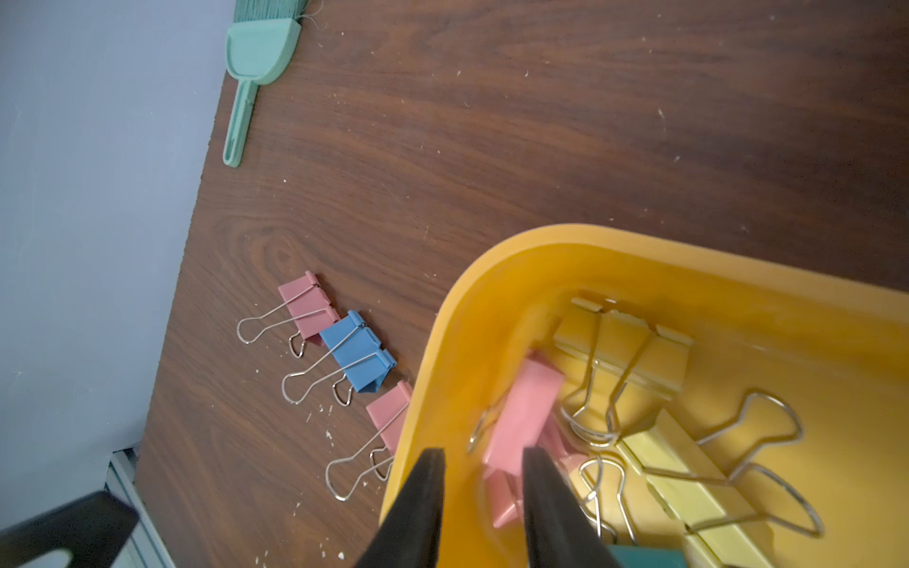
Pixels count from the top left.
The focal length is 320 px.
[request] Can you estimate how long the pink clip located at (535,389) is? Answer in cm. Leave out the unit.
[reply] 5.2
[request] Does the green brush or the pink clip located at (535,389) sit farther from the camera?
[reply] green brush
[request] Set the gripper width for the pink clip located at (535,389): how wide is it? Answer in cm. Leave out the unit.
[reply] 1.9
